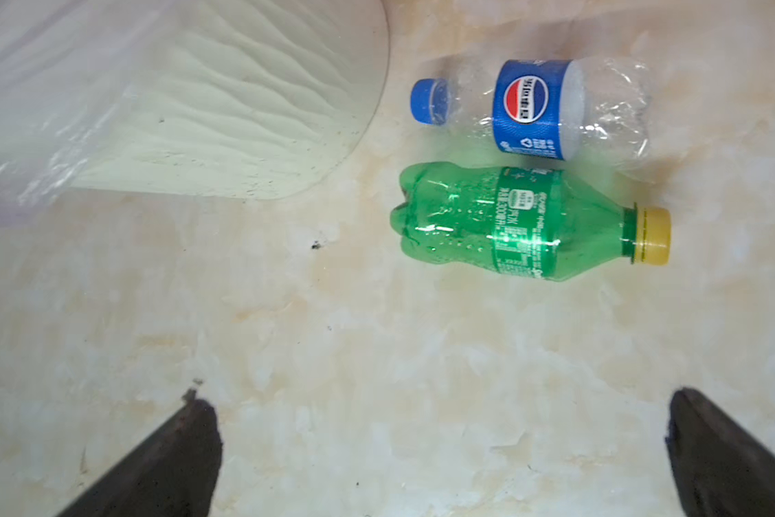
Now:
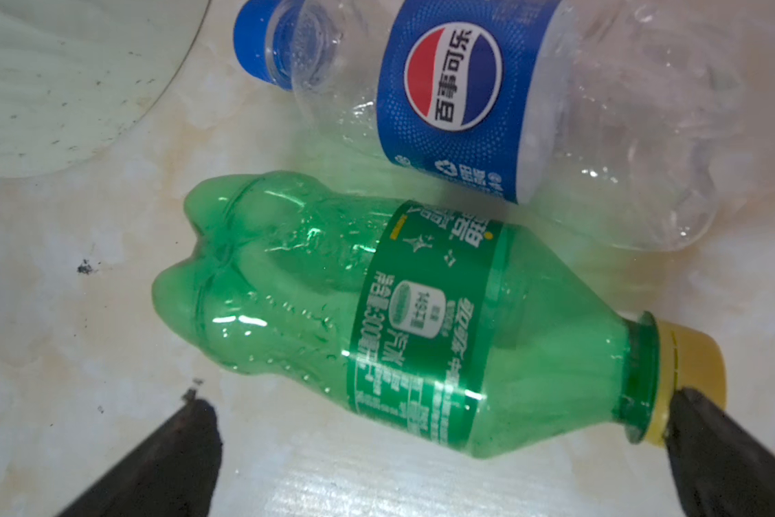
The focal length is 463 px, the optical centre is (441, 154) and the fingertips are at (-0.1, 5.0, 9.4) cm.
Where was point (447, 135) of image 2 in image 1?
[526, 125]
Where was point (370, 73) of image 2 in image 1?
[486, 105]
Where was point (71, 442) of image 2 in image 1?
[310, 351]
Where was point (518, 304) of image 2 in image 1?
[567, 195]
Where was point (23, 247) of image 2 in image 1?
[277, 240]
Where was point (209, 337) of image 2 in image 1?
[422, 235]
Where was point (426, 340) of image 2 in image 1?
[526, 211]
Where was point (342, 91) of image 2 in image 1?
[467, 120]
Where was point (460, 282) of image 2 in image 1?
[539, 187]
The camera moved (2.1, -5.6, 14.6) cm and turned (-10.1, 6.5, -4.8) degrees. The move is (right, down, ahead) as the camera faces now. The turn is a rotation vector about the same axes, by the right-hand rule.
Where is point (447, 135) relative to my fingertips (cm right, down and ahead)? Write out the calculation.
Same point in image 1: (526, 125)
Lens distortion: small
Corrected for the turn = (526, 125) rotated by (10.1, -6.5, 4.8) degrees = (480, 48)
Shift in y = 48 - 135 = -87 px
Pixels from centre = 48 - 154 = -106 px
Depth = (focal length * move down - pixels from centre * move ahead) / shift = (463 * (-5.6) - (-106) * 14.6) / (-87) = (-2592.8 - (-1547.6)) / (-87) = -1045.2 / (-87) = 12.0 cm
Right of the camera = (x - centre x) * depth / focal length = (447 - 441) * 12.0 / 463 = 0.2 cm
Down from the camera = (y - centre y) * depth / focal length = (135 - 154) * 12.0 / 463 = -0.5 cm
From the fingertips = (right, down, depth) - fingertips = (0.2, -0.5, 12.0) - (-0.1, 5.0, 9.4) = (0.3, -5.5, 2.6) cm
Between the fingers? no
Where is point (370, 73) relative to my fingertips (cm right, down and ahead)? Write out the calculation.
Same point in image 1: (486, 105)
Lens distortion: small
Corrected for the turn = (486, 105) rotated by (10.1, -6.5, 4.8) degrees = (441, 22)
Shift in x = 441 - 370 = 71 px
Pixels from centre = 441 - 441 = 0 px
Depth = (focal length * move right - pixels from centre * move ahead) / shift = (463 * 2.1 - 0 * 14.6) / 71 = (972.3 - 0) / 71 = 972.3 / 71 = 13.7 cm
Right of the camera: about -2.1 cm
Down from the camera: about -2.2 cm
From the fingertips = (right, down, depth) - fingertips = (-2.1, -2.2, 13.7) - (-0.1, 5.0, 9.4) = (-2.0, -7.2, 4.3) cm
Between the fingers? no
